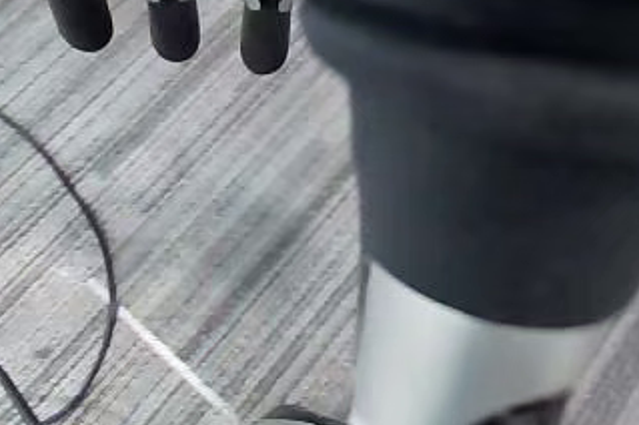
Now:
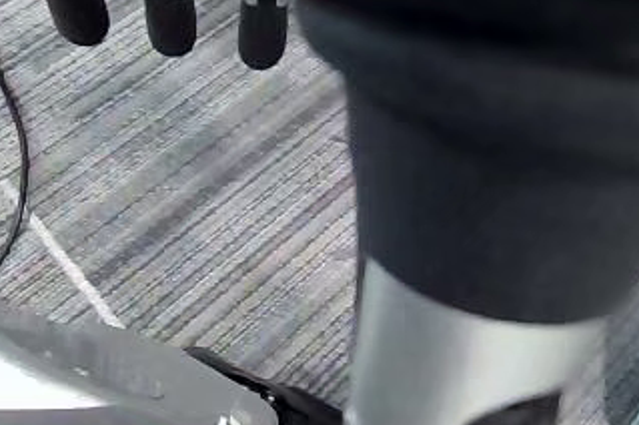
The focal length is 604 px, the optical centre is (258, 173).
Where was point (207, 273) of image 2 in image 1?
[283, 333]
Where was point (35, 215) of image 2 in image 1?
[122, 306]
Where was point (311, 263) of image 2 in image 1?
hidden
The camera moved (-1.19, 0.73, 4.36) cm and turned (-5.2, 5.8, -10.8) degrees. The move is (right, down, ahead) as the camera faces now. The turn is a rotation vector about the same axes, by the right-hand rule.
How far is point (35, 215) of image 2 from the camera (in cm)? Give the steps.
Same point in image 1: (122, 306)
Lens distortion: small
Without the rotation = (122, 306) rotated by (5.2, -5.8, 10.8) degrees = (41, 219)
Parallax in x = 41 - 35 = 6 px, too small to triangulate
Estimated depth ~ 49.3 cm
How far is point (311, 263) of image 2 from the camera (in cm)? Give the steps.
Same point in image 1: hidden, so can't triangulate
Estimated depth ~ 50.4 cm
